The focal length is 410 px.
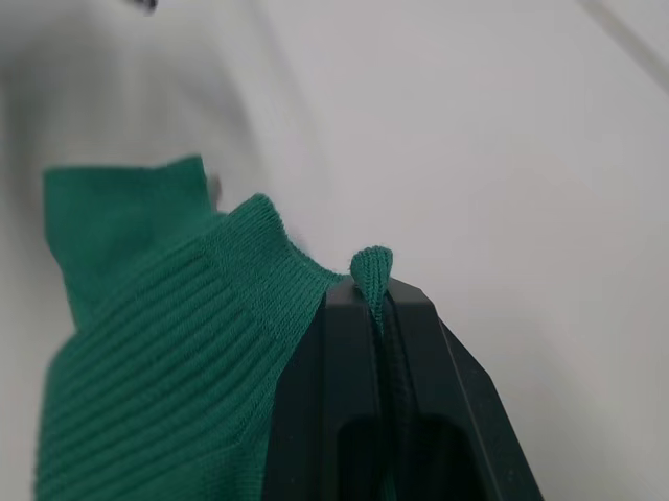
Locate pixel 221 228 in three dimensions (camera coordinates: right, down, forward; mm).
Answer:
(-32, -5, 114)

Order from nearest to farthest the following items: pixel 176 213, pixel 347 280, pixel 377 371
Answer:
1. pixel 377 371
2. pixel 347 280
3. pixel 176 213

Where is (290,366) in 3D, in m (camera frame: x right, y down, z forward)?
(-0.007, 0.020, 0.067)

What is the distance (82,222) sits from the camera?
0.132 metres

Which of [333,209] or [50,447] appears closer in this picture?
[50,447]

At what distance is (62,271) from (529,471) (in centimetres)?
13.8

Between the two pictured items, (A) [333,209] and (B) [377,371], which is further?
(A) [333,209]

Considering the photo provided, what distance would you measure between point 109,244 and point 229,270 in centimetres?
4.5

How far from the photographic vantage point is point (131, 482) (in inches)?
3.48

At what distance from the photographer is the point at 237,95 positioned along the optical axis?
0.181m

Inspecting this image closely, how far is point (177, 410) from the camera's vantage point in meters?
0.094

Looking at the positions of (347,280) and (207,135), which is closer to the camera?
(347,280)

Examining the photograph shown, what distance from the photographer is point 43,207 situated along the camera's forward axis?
0.147 metres

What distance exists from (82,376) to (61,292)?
4.0 cm

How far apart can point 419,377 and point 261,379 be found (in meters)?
0.043

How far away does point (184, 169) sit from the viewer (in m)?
0.163

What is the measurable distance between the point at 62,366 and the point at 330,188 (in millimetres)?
102

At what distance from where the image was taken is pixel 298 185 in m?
0.157

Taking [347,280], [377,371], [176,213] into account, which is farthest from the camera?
[176,213]

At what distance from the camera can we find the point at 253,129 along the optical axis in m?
0.173

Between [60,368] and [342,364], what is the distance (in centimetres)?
9.1

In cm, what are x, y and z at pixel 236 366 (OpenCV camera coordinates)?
(-2.3, 2.8, 9.5)

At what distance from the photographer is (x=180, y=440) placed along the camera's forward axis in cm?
9.1
